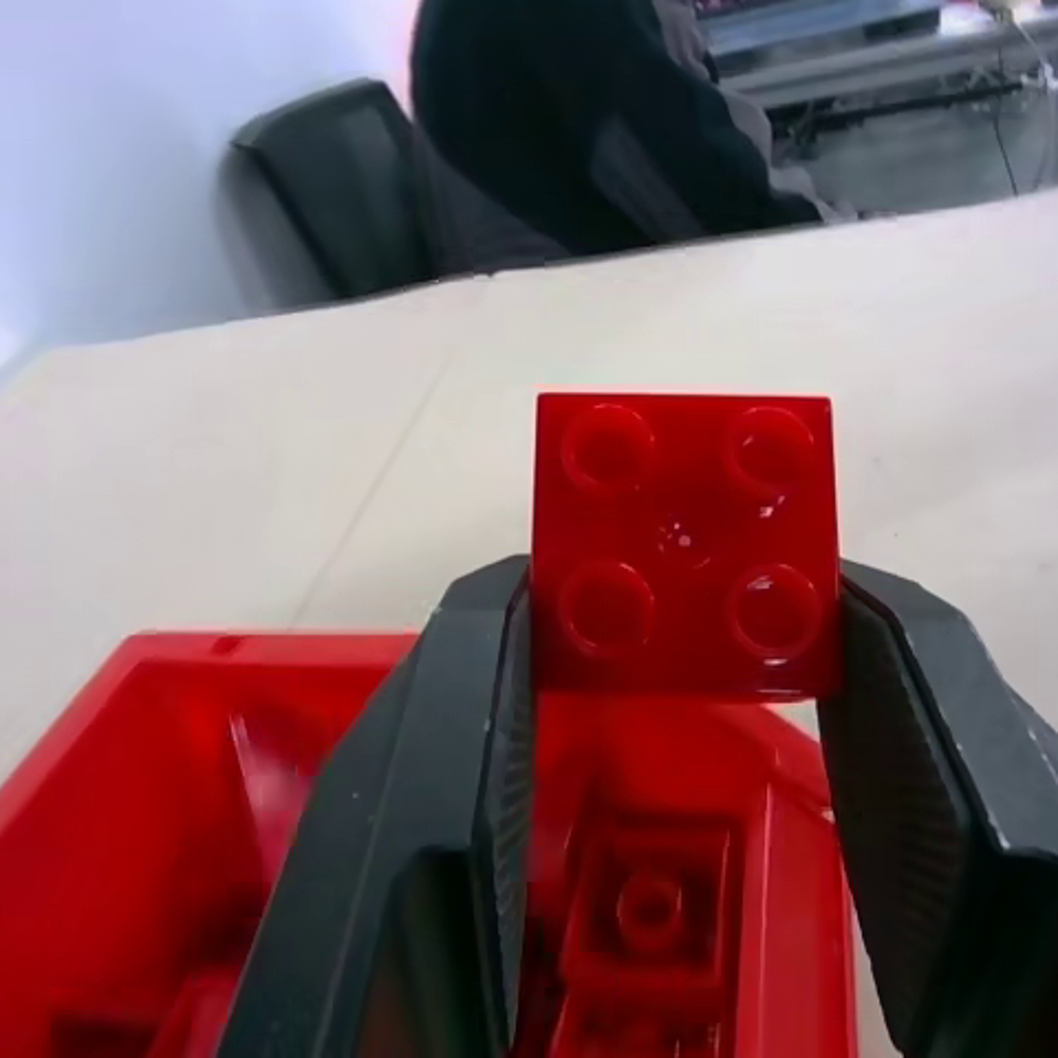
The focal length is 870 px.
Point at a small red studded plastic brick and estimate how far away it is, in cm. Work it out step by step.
Pixel: (684, 547)
Edge pixels: (534, 542), (836, 549)
Span in pixels = √((836 − 534)² + (549 − 542)²) = 302 px
Actual span ≈ 3.2 cm
Distance from the camera = focal length × actual span / span in pixels = 870 × 3.2 / 302 = 9.2 cm
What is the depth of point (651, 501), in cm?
9.3
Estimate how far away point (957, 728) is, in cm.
6.5
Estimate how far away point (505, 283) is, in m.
0.633
